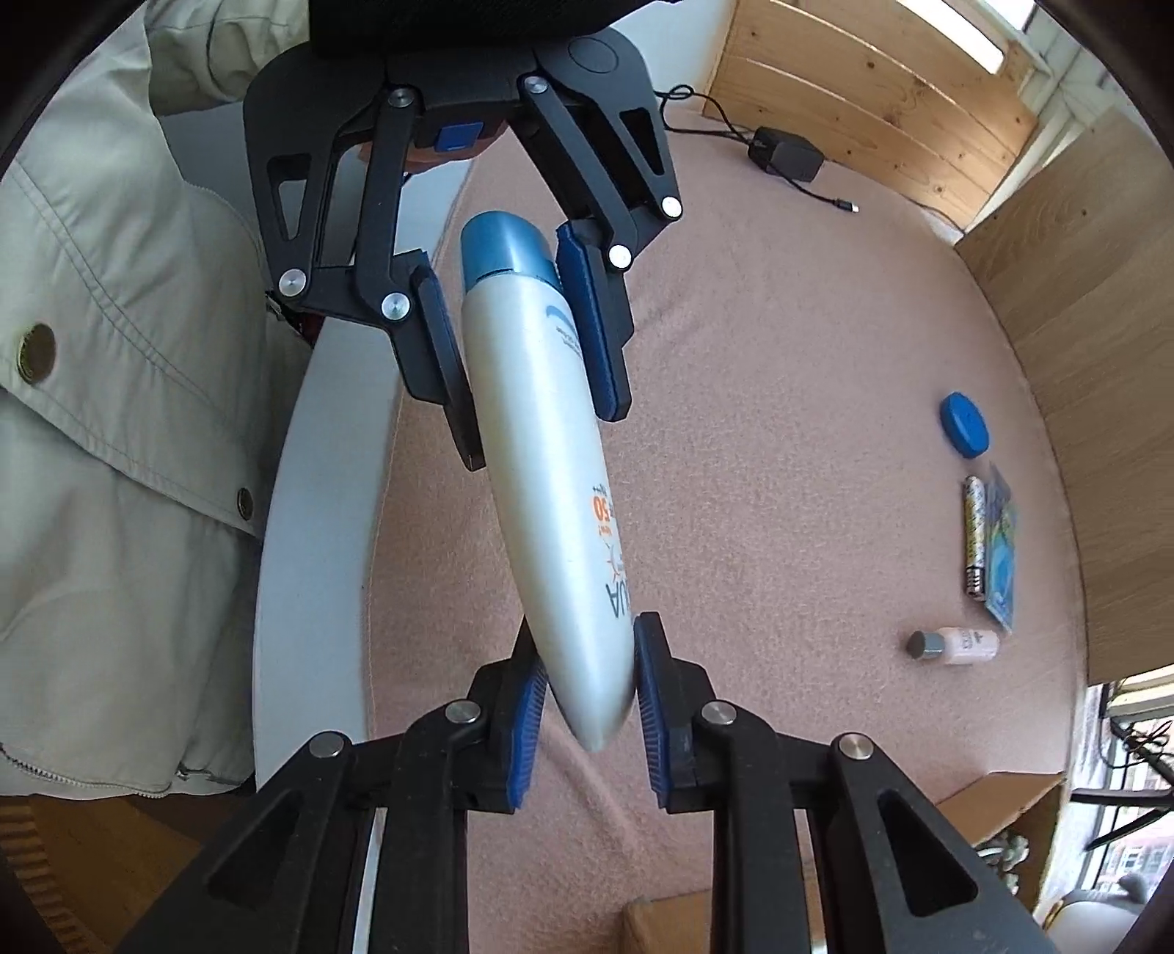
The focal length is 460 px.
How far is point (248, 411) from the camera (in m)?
0.17
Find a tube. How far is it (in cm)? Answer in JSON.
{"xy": [536, 456], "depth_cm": 8.6}
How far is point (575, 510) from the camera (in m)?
0.09
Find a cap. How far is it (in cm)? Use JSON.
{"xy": [503, 246], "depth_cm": 8.7}
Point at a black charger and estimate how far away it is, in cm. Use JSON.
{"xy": [789, 158], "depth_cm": 30.3}
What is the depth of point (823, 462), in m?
0.20
